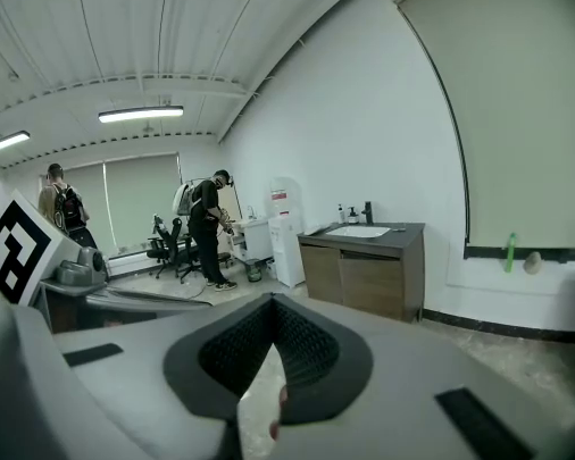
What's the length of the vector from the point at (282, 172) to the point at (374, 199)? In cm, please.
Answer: approximately 127.9 cm
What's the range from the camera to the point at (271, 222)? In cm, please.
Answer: approximately 215.3 cm
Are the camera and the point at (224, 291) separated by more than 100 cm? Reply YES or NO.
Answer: YES
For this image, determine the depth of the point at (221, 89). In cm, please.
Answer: approximately 188.5 cm
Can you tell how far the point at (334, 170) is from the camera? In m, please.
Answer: approximately 1.531 m
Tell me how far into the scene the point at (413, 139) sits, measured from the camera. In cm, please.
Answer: approximately 93.4 cm
